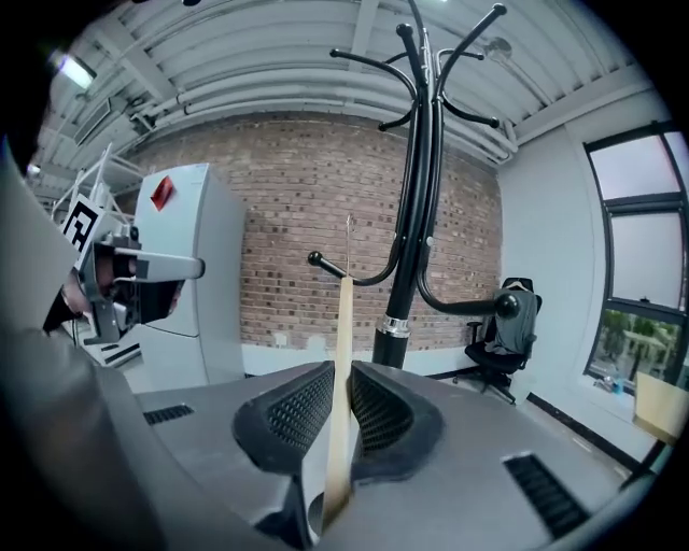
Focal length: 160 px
Estimate the distance from the camera to the point at x=429, y=182. A rough figure will do.
17 cm.

Does the camera see the point at x=461, y=293 from a shorter distance than the point at x=300, y=168? (Y/N)
N.

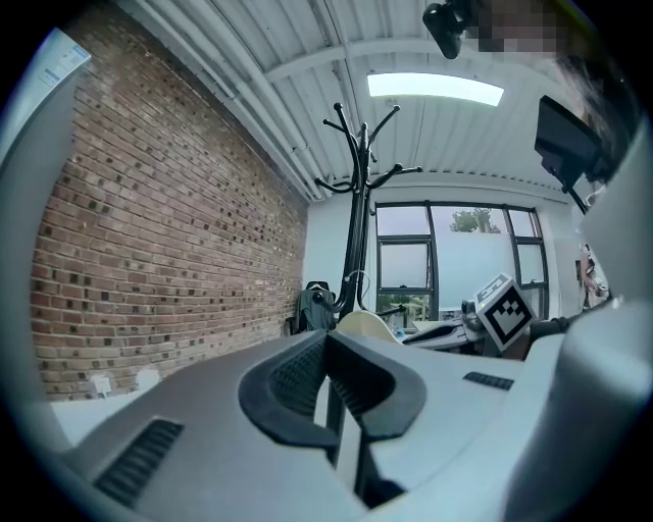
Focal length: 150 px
Estimate the distance from the camera to the point at x=378, y=136. A rough figure will do.
157 cm.

Does the camera see the point at x=231, y=278 from a shorter distance than the point at x=338, y=175? (Y/N)
Y.

